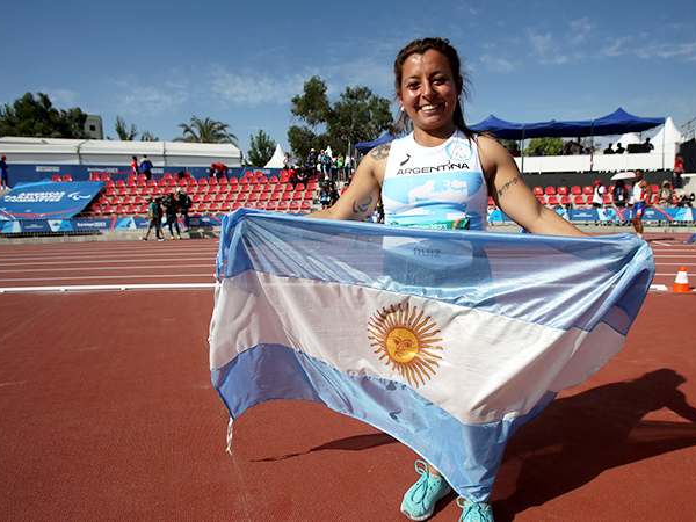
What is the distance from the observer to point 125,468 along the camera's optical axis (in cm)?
239

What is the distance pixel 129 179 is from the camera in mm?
23764

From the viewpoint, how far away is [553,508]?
188cm

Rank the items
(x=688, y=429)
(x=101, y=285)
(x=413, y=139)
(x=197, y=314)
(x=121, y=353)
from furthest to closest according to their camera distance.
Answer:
(x=101, y=285), (x=197, y=314), (x=121, y=353), (x=688, y=429), (x=413, y=139)

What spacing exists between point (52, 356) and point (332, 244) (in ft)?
11.8

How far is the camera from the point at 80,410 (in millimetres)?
3089

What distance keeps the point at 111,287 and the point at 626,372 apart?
778 cm

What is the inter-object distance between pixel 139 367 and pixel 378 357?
108 inches

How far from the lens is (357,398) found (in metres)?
2.12

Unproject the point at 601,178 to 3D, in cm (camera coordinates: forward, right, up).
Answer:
(2125, 1360, 444)

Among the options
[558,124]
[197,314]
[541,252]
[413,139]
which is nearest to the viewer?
[541,252]

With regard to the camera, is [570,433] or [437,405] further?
[570,433]

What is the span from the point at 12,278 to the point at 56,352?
633 centimetres

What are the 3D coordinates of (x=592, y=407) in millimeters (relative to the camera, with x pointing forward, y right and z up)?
(2785, 1715, -1028)

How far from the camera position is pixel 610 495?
193 centimetres

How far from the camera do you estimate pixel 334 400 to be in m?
2.23

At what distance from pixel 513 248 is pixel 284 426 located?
6.23ft

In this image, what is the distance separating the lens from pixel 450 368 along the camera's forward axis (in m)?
1.79

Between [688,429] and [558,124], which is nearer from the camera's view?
[688,429]

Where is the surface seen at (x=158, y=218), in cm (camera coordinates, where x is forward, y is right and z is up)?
(1742, -762, 172)

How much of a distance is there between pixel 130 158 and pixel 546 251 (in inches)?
1328

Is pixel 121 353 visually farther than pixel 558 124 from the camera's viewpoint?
No

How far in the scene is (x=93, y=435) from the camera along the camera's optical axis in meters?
2.74
